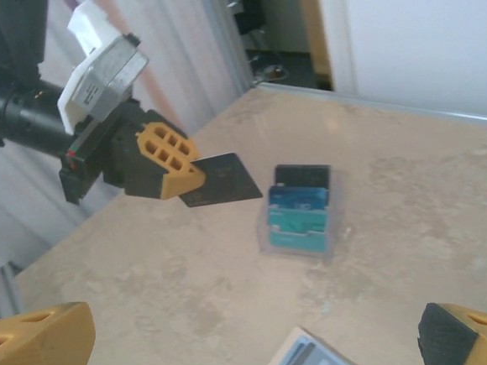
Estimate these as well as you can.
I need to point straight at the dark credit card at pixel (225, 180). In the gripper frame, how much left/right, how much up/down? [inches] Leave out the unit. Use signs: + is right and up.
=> (-1.1, -1.6)
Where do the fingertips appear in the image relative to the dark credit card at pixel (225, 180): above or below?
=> below
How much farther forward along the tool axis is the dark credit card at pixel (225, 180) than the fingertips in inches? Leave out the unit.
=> 7.5
